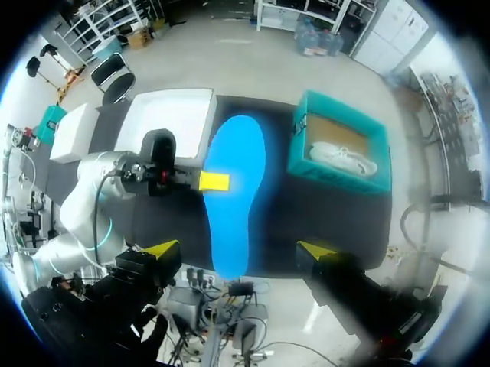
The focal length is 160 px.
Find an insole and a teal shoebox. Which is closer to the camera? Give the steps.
Insole: pixel (237, 149), depth ≈ 23.0 cm
Teal shoebox: pixel (322, 118), depth ≈ 59.5 cm
Depths: 23.0 < 59.5
Closer to the camera: insole
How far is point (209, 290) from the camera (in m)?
1.09
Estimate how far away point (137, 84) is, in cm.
155.1
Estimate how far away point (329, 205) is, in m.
0.56
